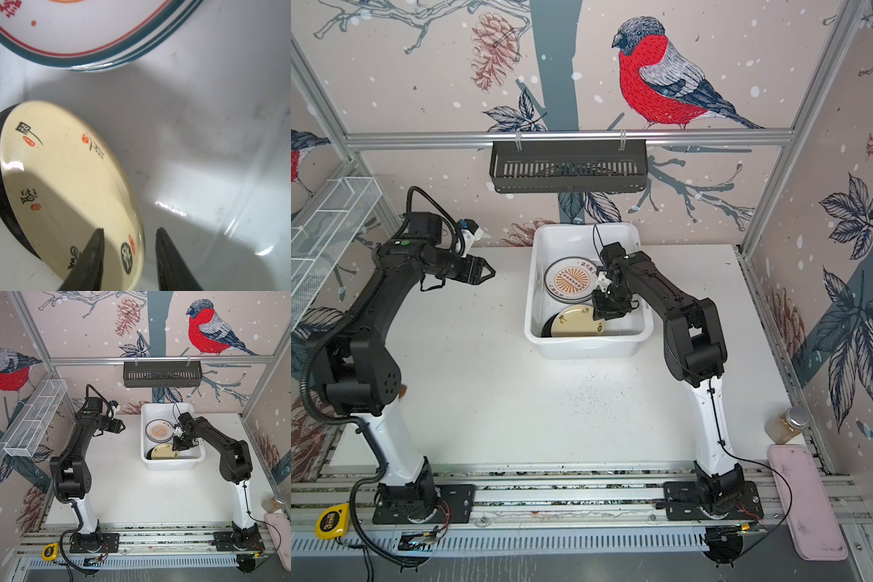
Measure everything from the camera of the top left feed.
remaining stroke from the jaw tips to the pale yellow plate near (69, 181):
5 centimeters
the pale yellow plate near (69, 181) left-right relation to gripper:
Left
